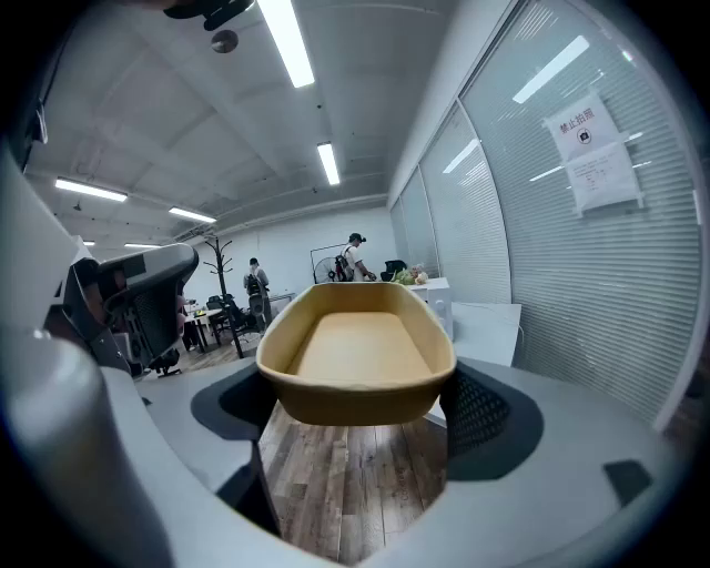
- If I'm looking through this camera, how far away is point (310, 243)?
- Approximately 488.9 cm
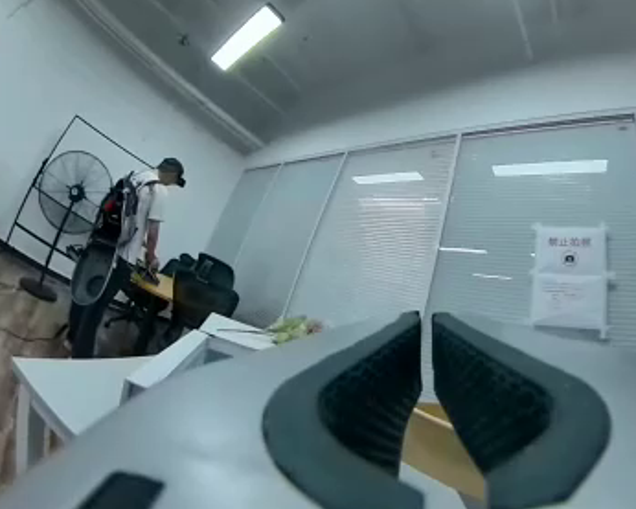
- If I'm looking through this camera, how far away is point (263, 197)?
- Approximately 366.4 cm
